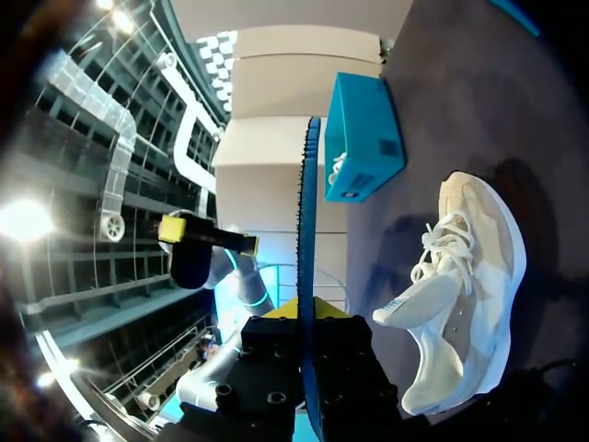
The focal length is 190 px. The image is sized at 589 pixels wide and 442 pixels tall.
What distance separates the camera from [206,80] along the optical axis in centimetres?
404.8

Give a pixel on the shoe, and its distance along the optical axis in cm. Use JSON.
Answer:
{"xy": [464, 296], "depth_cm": 11.5}

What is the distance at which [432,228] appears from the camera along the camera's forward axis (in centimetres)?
29.5

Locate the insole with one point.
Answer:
[302, 238]

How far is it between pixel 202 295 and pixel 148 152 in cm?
538.9

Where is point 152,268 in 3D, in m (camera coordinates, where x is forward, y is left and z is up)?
(4.370, 4.668, -1.258)

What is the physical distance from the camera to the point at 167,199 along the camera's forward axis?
15.483 ft

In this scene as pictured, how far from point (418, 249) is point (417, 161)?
0.582 feet

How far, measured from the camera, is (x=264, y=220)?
6.429 ft

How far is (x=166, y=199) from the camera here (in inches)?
184.22

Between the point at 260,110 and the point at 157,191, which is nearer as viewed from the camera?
the point at 260,110

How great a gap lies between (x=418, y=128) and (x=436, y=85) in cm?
10.9

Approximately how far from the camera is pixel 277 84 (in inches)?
66.70

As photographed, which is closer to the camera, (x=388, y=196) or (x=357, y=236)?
(x=388, y=196)

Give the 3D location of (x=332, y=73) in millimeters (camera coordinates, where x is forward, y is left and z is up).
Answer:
(1640, -281, 1696)

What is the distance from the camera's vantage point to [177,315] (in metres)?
5.02

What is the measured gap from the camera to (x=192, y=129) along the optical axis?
4.78m

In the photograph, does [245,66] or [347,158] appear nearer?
[347,158]

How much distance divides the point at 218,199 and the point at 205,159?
5.31 m
